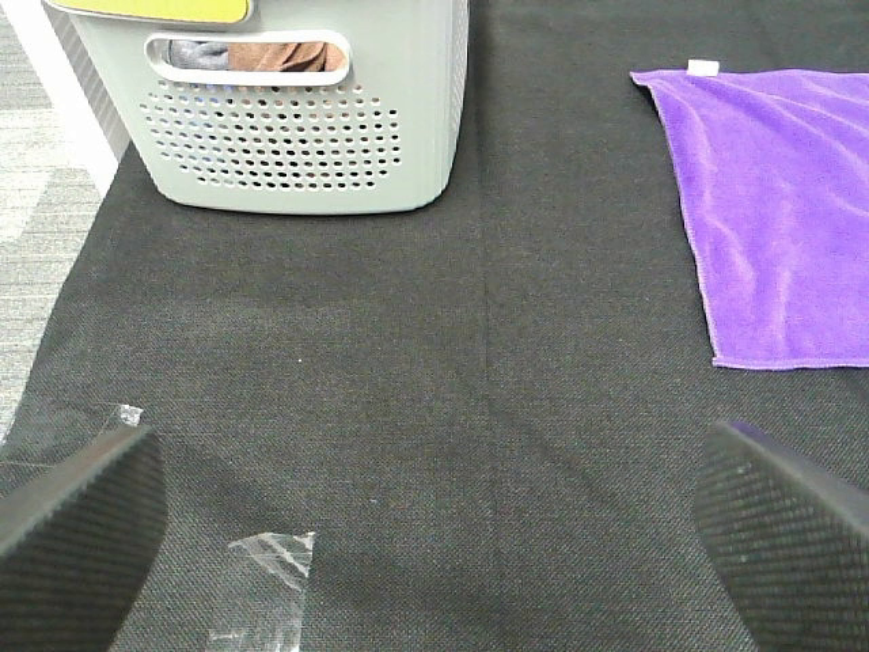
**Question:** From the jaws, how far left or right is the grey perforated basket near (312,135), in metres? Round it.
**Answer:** 0.07 metres left

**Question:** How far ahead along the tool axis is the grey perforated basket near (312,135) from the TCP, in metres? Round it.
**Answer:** around 0.35 metres

